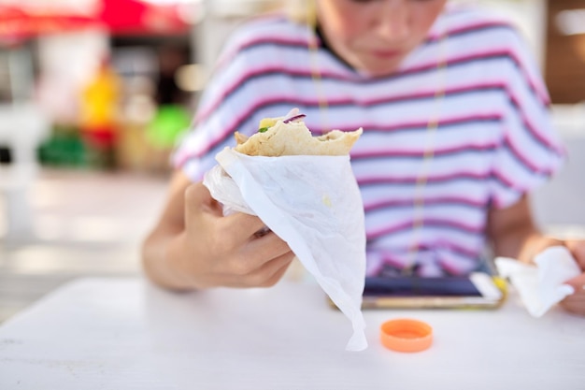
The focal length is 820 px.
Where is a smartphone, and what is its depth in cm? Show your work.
Pixel: (435, 293)
Opposite edges: (363, 293), (504, 291)
Span in pixels = √((504 − 363)² + (293 − 291)²) = 141 px
Actual span ≈ 12.4 cm
Depth = focal length × actual span ÷ span in pixels = 820 × 12.4 ÷ 141 = 72.1 cm
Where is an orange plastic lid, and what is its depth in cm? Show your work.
Pixel: (406, 335)
Opposite edges: (380, 333), (432, 337)
Span in pixels = √((432 − 380)² + (337 − 333)²) = 52 px
Actual span ≈ 4.1 cm
Depth = focal length × actual span ÷ span in pixels = 820 × 4.1 ÷ 52 = 64.7 cm
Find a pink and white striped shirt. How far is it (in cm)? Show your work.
Pixel: (395, 128)
Opposite edges: (207, 86), (561, 162)
Span in pixels = √((561 − 207)² + (162 − 86)²) = 362 px
Actual span ≈ 38.7 cm
Depth = focal length × actual span ÷ span in pixels = 820 × 38.7 ÷ 362 = 87.7 cm
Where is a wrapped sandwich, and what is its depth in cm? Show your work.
Pixel: (303, 202)
Opposite edges: (258, 131), (366, 344)
Span in pixels = √((366 − 258)² + (344 − 131)²) = 239 px
Actual span ≈ 17.3 cm
Depth = focal length × actual span ÷ span in pixels = 820 × 17.3 ÷ 239 = 59.4 cm
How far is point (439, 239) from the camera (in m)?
0.884
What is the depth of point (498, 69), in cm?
87.1
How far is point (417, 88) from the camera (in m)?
0.880
